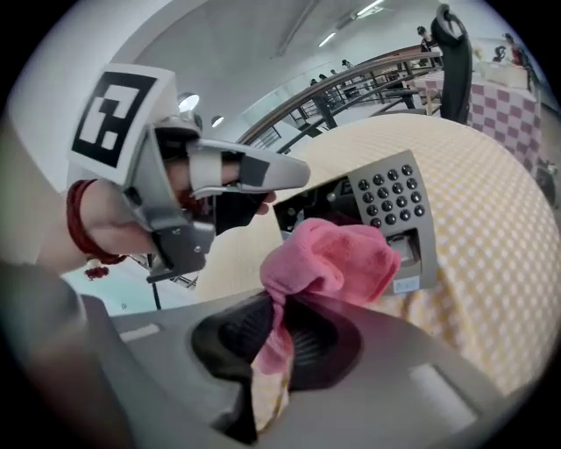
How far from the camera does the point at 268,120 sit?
28.02 inches

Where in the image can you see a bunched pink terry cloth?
[338,253]

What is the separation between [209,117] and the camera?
370.8 cm

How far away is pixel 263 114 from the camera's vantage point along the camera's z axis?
4.83 m
